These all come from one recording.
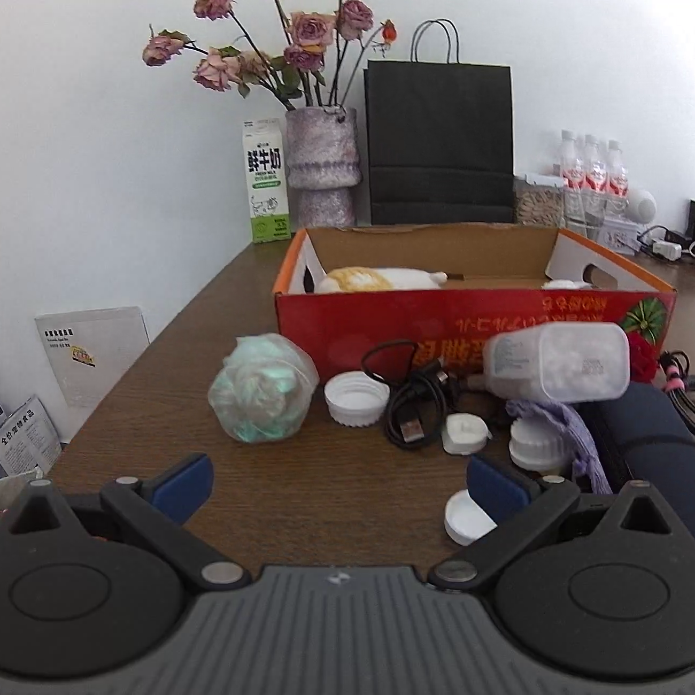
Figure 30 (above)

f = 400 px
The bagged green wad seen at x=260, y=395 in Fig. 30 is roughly 5.8 centimetres across.
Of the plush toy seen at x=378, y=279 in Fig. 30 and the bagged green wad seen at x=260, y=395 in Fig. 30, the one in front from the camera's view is the bagged green wad.
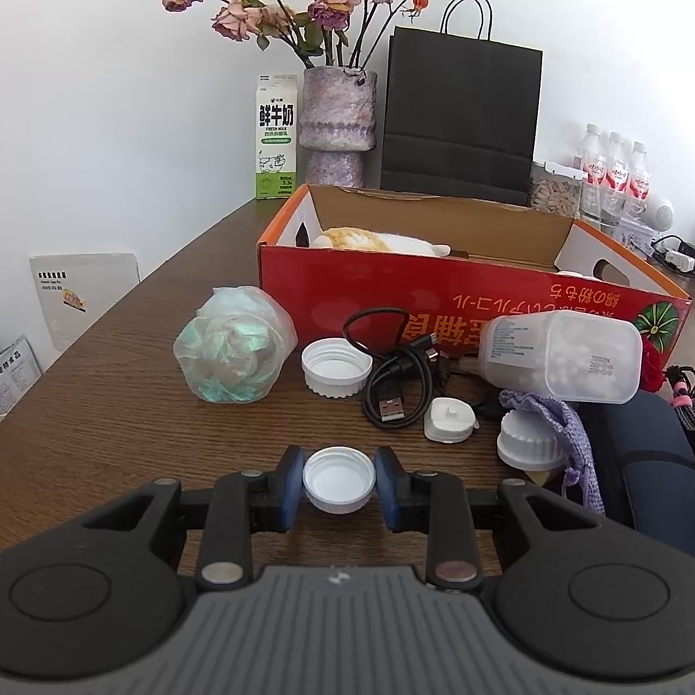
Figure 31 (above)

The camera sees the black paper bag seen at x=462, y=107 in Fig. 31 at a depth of 55.2 centimetres.
